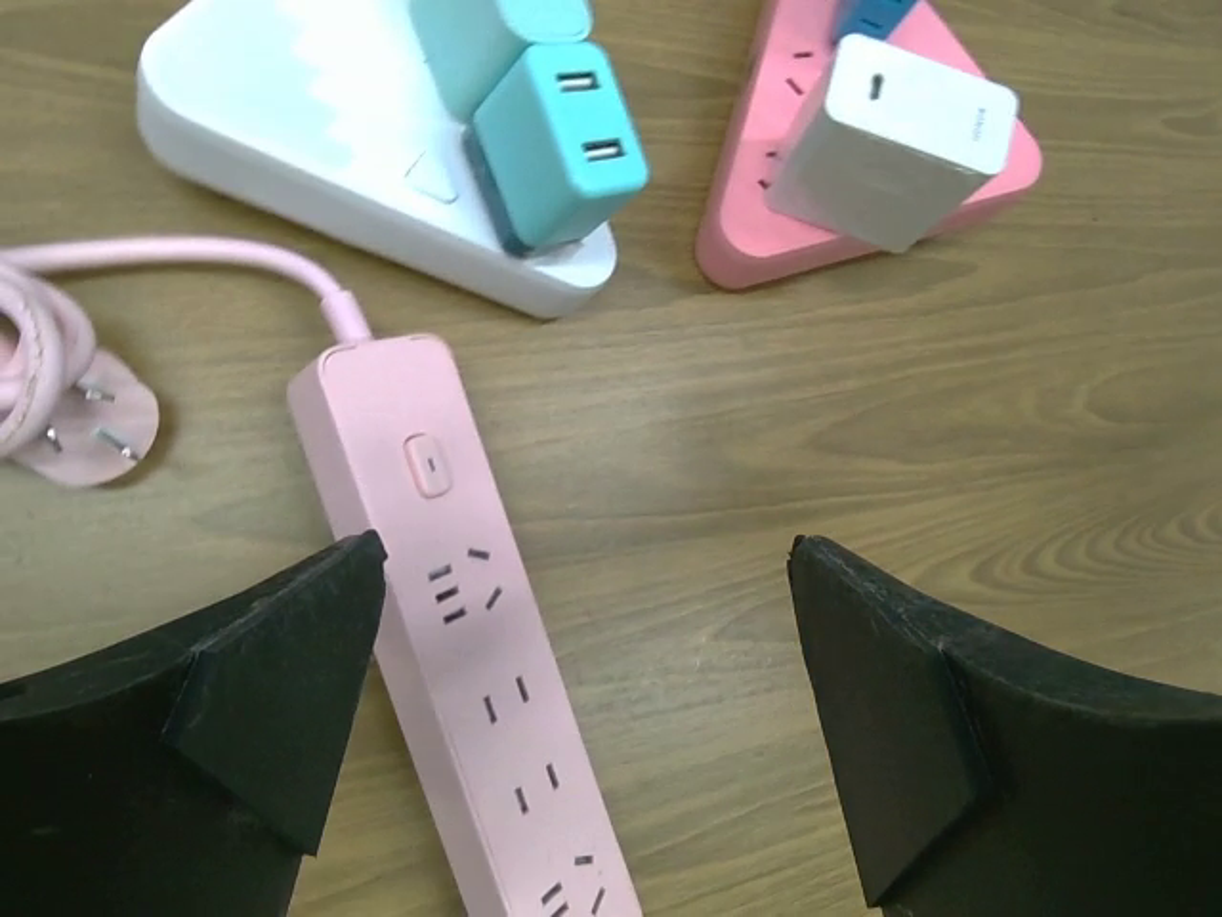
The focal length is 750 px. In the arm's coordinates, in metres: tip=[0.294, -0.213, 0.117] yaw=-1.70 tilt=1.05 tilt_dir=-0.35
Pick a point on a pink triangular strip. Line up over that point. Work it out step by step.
Pink triangular strip: at (764, 220)
Spot straight below the gripper: (502, 555)
Error right in the picture ≈ 0.088 m
Error up in the picture ≈ 0.113 m
Picture right, in the arm's axes = (cos(yaw), sin(yaw)) = (cos(-1.70), sin(-1.70)) = (-0.129, -0.992)
Picture up, in the arm's axes = (-sin(yaw), cos(yaw)) = (0.992, -0.129)
Move = error right · picture right + error up · picture up = 0.088 · (-0.129, -0.992) + 0.113 · (0.992, -0.129) = (0.101, -0.102) m
New position = tip + move = (0.294, -0.213) + (0.101, -0.102) = (0.395, -0.315) m
Length of the move = √(0.101² + (-0.102)²) = 0.144 m
Lined up to begin with (within 0.02 m)? 0.144 ≥ 0.02, so no
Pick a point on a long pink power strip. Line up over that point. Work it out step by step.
Long pink power strip: at (478, 669)
Spot straight below the gripper: (502, 555)
Error right in the picture ≈ -0.008 m
Error up in the picture ≈ -0.032 m
Picture right, in the arm's axes = (cos(yaw), sin(yaw)) = (cos(-1.70), sin(-1.70)) = (-0.129, -0.992)
Picture up, in the arm's axes = (-sin(yaw), cos(yaw)) = (0.992, -0.129)
Move = error right · picture right + error up · picture up = -0.008 · (-0.129, -0.992) + (-0.032) · (0.992, -0.129) = (-0.031, 0.012) m
New position = tip + move = (0.294, -0.213) + (-0.031, 0.012) = (0.263, -0.201) m
Length of the move = √((-0.031)² + 0.012²) = 0.033 m
Lined up to begin with (within 0.02 m)? 0.033 ≥ 0.02, so no
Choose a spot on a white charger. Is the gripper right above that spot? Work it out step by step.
White charger: at (888, 134)
Spot straight below the gripper: (502, 555)
Error right in the picture ≈ 0.093 m
Error up in the picture ≈ 0.114 m
Picture right, in the arm's axes = (cos(yaw), sin(yaw)) = (cos(-1.70), sin(-1.70)) = (-0.129, -0.992)
Picture up, in the arm's axes = (-sin(yaw), cos(yaw)) = (0.992, -0.129)
Move = error right · picture right + error up · picture up = 0.093 · (-0.129, -0.992) + 0.114 · (0.992, -0.129) = (0.101, -0.107) m
New position = tip + move = (0.294, -0.213) + (0.101, -0.107) = (0.395, -0.320) m
Length of the move = √(0.101² + (-0.107)²) = 0.147 m
Lined up (within 0.02 m)? 0.147 ≥ 0.02, so no
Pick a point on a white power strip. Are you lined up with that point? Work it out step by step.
White power strip: at (287, 153)
Spot straight below the gripper: (502, 555)
Error right in the picture ≈ -0.062 m
Error up in the picture ≈ 0.103 m
Picture right, in the arm's axes = (cos(yaw), sin(yaw)) = (cos(-1.70), sin(-1.70)) = (-0.129, -0.992)
Picture up, in the arm's axes = (-sin(yaw), cos(yaw)) = (0.992, -0.129)
Move = error right · picture right + error up · picture up = -0.062 · (-0.129, -0.992) + 0.103 · (0.992, -0.129) = (0.110, 0.048) m
New position = tip + move = (0.294, -0.213) + (0.110, 0.048) = (0.404, -0.165) m
Length of the move = √(0.110² + 0.048²) = 0.120 m
Lined up (within 0.02 m)? 0.120 ≥ 0.02, so no
